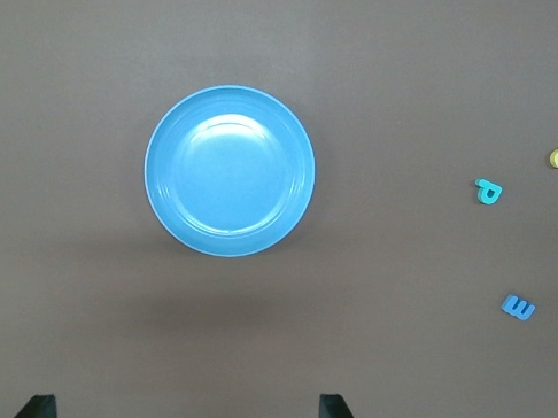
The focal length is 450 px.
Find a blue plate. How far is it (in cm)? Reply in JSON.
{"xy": [230, 164], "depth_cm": 52.9}
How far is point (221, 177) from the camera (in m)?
0.533
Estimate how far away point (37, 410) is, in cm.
13.9
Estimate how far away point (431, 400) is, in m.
0.601
